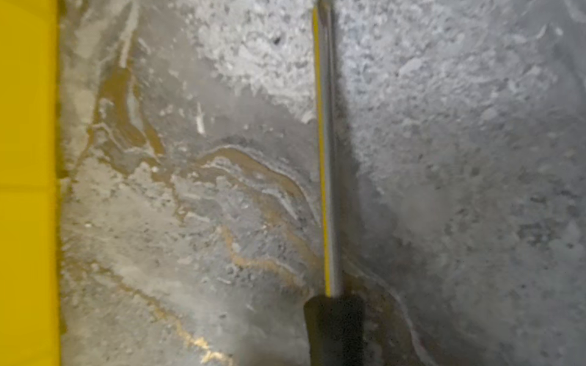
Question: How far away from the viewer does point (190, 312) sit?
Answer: The estimated depth of point (190, 312) from the camera is 11.9 cm.

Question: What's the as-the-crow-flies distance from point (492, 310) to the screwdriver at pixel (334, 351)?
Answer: The estimated distance from the screwdriver at pixel (334, 351) to point (492, 310) is 4.1 cm.

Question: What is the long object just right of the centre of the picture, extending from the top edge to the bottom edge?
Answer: Screwdriver

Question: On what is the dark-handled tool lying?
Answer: On a mottled, veined surface

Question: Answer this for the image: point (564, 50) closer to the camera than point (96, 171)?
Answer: Yep

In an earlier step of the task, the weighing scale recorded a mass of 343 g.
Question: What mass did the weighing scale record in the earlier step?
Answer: 343 g

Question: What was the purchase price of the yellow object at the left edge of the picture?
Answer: The price cannot be determined from the photo.

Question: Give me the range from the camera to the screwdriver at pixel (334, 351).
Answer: From the lens, the screwdriver at pixel (334, 351) is about 9.7 cm away.

